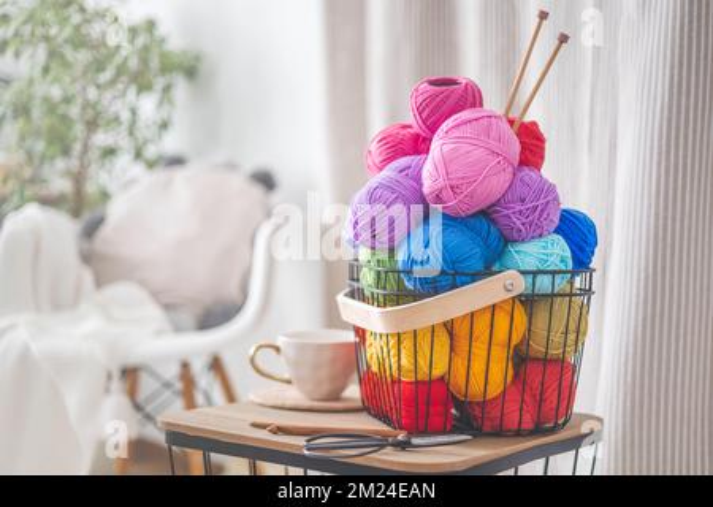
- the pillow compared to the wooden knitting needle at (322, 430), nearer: wooden knitting needle
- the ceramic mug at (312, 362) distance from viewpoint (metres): 1.57
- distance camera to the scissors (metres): 1.38
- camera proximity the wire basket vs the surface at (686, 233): wire basket
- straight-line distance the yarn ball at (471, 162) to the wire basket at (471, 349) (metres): 0.18
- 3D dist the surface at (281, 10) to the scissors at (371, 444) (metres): 1.91
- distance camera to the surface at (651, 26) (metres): 1.79
